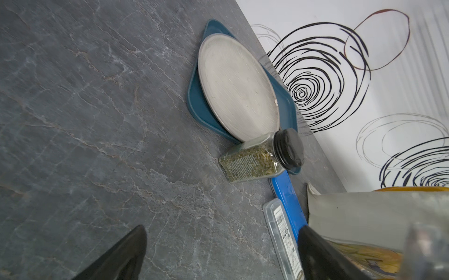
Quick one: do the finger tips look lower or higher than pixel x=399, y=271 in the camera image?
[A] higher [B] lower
[A]
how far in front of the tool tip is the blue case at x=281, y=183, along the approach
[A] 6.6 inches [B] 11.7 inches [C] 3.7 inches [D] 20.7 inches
[A]
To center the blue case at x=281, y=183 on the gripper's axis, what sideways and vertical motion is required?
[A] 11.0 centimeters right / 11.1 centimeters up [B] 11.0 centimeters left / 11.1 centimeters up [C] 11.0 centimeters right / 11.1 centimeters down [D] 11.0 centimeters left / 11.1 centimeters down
[C]
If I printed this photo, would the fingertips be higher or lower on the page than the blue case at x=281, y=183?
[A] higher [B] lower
[B]
